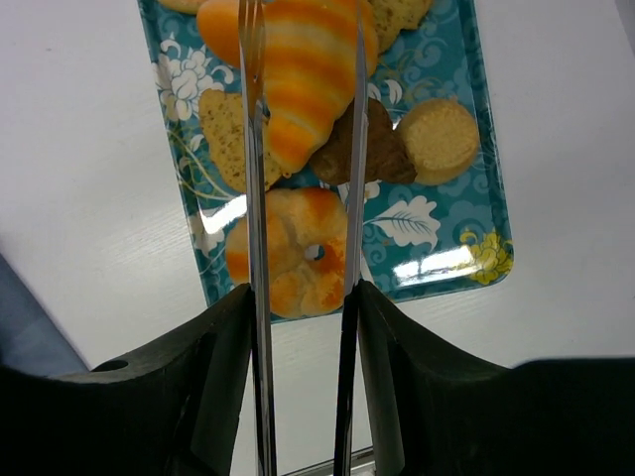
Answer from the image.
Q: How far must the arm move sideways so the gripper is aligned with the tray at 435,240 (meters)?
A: 0.104 m right
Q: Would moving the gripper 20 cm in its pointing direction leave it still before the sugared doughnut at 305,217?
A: nope
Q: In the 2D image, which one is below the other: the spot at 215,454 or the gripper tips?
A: the spot at 215,454
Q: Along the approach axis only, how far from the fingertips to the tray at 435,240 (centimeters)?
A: around 13.3 cm
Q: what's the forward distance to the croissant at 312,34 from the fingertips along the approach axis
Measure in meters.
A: around 0.168 m
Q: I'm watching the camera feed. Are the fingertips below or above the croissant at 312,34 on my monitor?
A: below
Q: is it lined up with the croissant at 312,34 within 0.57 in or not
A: nope
